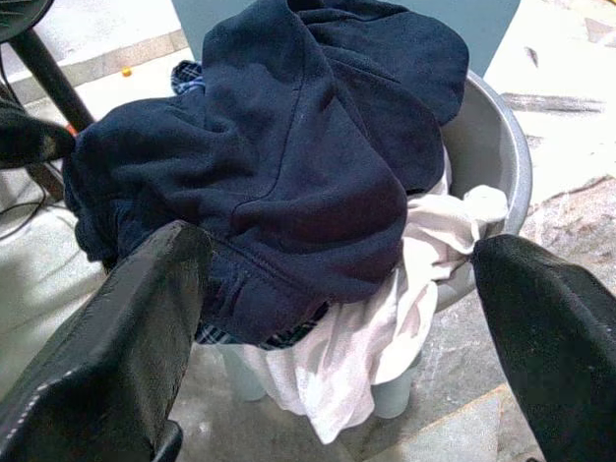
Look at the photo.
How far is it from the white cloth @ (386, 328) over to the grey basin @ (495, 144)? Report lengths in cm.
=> 20.6 centimeters
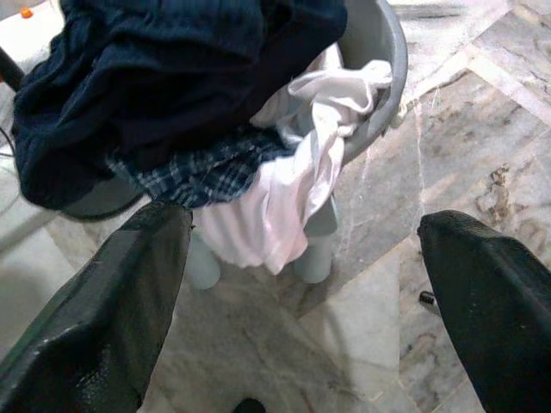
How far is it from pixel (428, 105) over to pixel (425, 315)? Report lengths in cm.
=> 60.6 centimeters
